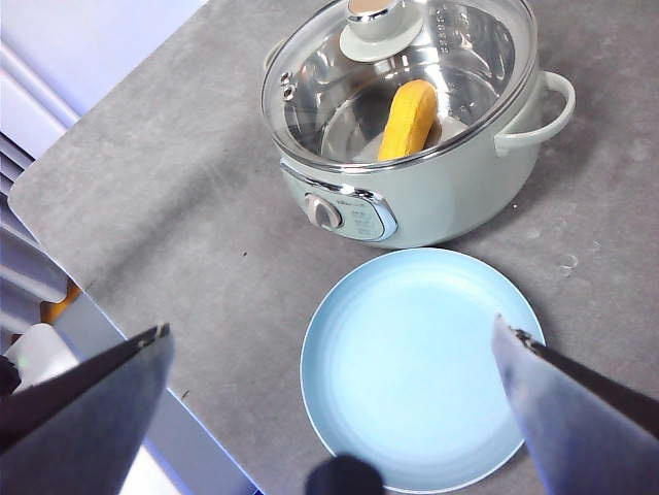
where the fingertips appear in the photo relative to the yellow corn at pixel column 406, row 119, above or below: Below.
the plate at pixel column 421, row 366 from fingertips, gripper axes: Right by 2.8 inches, down by 6.3 inches, forward by 8.2 inches.
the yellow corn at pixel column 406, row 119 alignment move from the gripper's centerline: Right by 2.5 inches, up by 1.1 inches.
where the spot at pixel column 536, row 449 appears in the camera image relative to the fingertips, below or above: Below.
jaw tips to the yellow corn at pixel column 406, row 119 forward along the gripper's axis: 12.7 inches.
